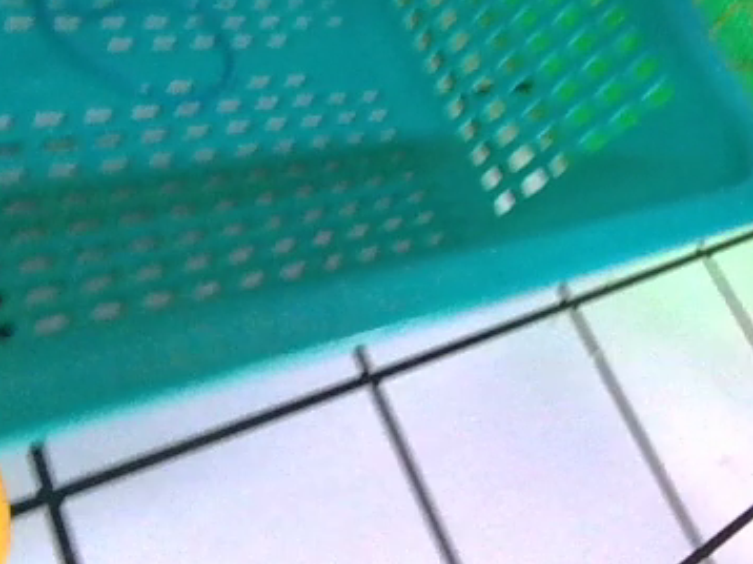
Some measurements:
In this wrist-cam shot, is the teal basket at pixel (198, 32) right of the fingers?

No

how far do the fingers have to go forward to get to the teal basket at pixel (198, 32)
Answer in cm.

22.2 cm

